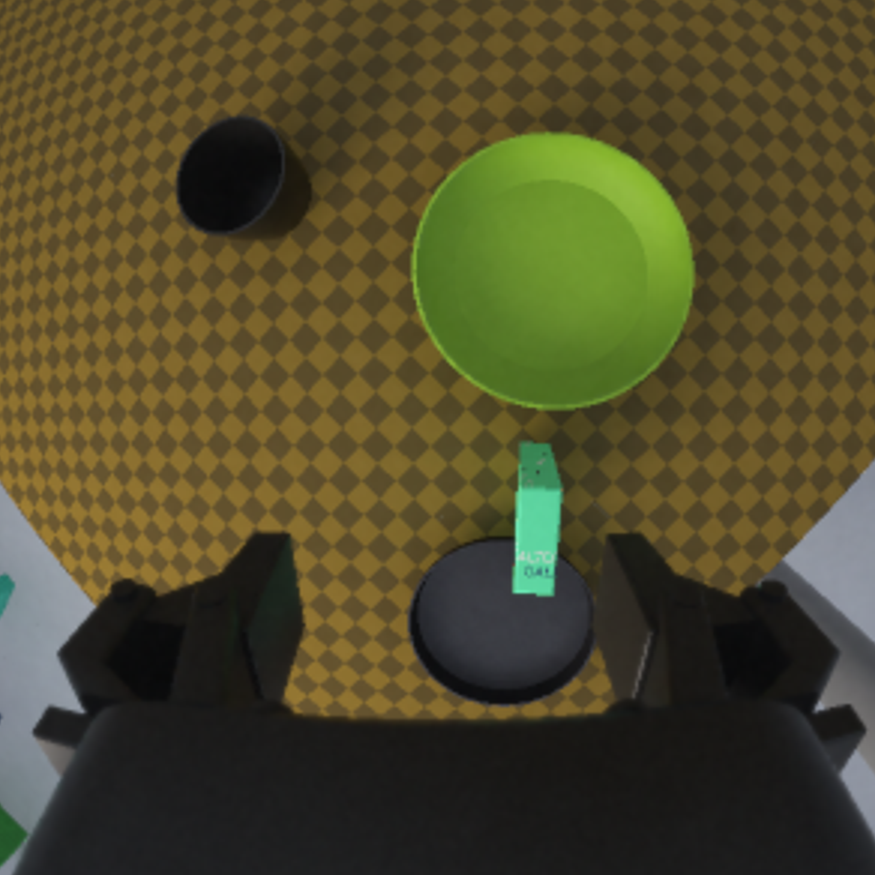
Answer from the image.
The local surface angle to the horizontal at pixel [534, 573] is 0°.
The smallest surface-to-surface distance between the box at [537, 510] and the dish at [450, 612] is 0.7 centimeters.
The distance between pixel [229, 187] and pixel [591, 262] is 18.5 centimeters.
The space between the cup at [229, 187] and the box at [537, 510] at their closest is 14.9 centimeters.
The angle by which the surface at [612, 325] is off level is 1°.
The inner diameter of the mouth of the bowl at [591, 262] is 11.6 centimeters.
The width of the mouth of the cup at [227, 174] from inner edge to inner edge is 5.3 centimeters.
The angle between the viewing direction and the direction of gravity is 12°.
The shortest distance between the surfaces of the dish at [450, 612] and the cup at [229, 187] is 17.2 centimeters.
